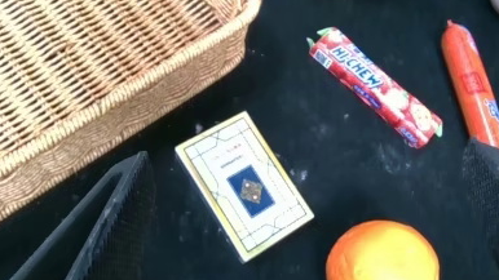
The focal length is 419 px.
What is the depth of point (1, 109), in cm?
28.7
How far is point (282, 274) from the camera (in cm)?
30.3
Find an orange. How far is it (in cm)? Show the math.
Pixel: (384, 274)
Edge pixels: (326, 273), (439, 273)
Apparent span = 439 - 326 = 113 px
Actual span ≈ 7.2 cm
Depth = focal length · actual span / apparent span = 419 · 7.2 / 113 = 26.7 cm
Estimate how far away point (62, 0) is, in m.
0.319
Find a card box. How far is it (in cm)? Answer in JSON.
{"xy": [245, 185], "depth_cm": 29.9}
